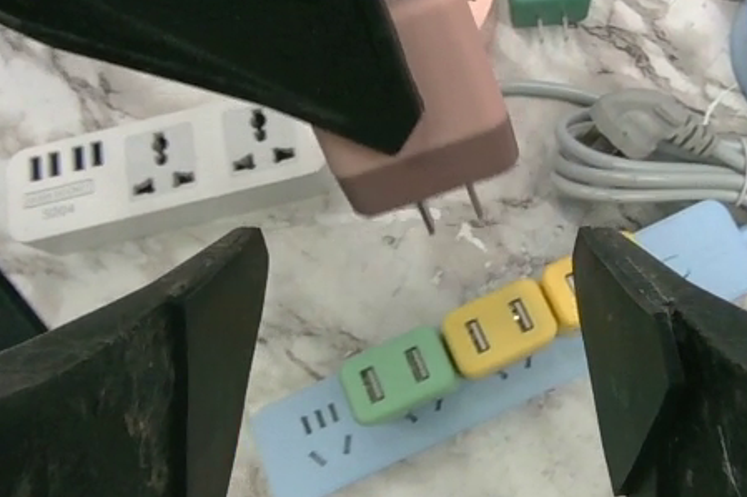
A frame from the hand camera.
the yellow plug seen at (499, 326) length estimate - 41 millimetres
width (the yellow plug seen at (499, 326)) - 26 millimetres
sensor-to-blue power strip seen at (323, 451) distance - 301 millimetres
